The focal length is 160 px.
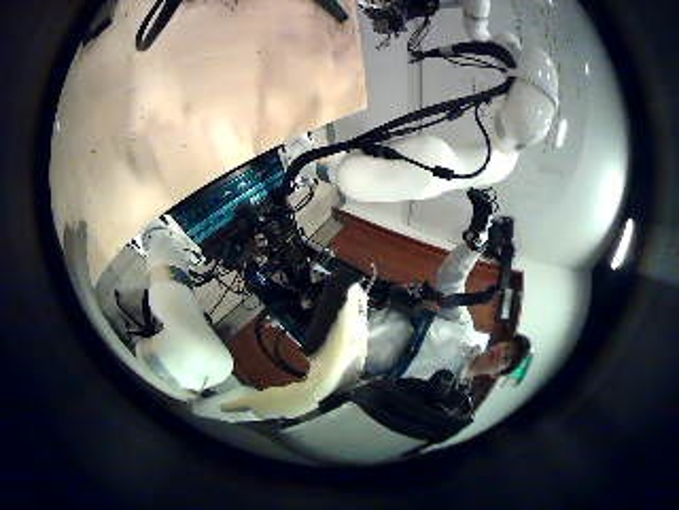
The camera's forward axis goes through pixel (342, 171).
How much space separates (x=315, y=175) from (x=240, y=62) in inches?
12.85

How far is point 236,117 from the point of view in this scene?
0.29 m

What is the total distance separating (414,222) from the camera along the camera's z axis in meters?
1.43

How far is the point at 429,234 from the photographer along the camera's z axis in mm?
1378

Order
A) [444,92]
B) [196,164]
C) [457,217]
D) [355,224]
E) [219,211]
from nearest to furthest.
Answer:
[196,164]
[219,211]
[444,92]
[457,217]
[355,224]

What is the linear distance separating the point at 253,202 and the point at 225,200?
0.262 feet

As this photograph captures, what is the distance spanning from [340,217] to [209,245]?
1569 millimetres

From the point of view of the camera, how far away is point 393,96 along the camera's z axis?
1.01 metres

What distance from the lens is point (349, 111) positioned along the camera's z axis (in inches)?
23.68

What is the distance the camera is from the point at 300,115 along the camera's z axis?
1.411 ft

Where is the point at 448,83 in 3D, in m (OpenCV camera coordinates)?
(0.617, -0.511, 0.743)

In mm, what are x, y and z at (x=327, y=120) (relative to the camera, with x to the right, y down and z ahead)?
(-47, -175, 522)

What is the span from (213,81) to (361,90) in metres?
0.56

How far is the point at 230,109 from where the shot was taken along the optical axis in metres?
0.28

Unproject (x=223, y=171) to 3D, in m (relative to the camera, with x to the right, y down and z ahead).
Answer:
(-0.254, -0.003, 0.297)

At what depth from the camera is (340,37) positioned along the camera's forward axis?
464 millimetres

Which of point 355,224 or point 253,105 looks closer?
point 253,105

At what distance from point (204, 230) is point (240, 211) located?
114 millimetres

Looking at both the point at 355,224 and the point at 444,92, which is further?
the point at 355,224

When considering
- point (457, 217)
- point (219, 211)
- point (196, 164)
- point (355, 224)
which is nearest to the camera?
point (196, 164)

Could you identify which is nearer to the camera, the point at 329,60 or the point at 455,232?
the point at 329,60

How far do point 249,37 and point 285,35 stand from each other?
0.338 feet

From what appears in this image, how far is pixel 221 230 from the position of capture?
36.0 cm
